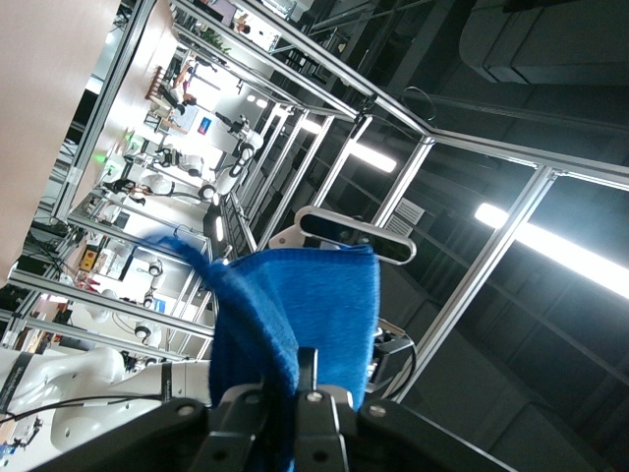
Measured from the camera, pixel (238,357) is 5.8 inches away.
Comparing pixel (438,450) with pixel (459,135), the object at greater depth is pixel (459,135).
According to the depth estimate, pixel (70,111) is 45.5 inches from the camera.
